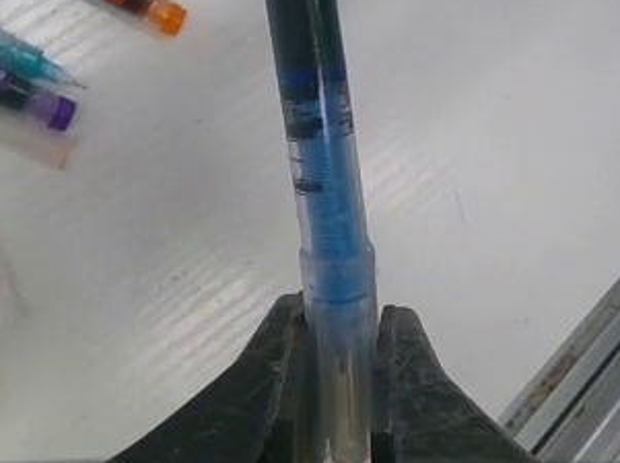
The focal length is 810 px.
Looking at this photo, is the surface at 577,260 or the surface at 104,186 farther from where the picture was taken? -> surface at 577,260
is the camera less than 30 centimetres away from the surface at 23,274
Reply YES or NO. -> YES
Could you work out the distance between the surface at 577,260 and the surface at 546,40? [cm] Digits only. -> 9.1
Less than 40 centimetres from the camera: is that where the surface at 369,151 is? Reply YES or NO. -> YES
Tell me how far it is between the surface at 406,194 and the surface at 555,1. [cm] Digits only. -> 11.1
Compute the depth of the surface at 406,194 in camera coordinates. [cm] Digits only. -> 28.7
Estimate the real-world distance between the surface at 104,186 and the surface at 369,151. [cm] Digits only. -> 9.1
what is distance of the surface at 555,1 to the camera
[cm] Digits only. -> 32.3
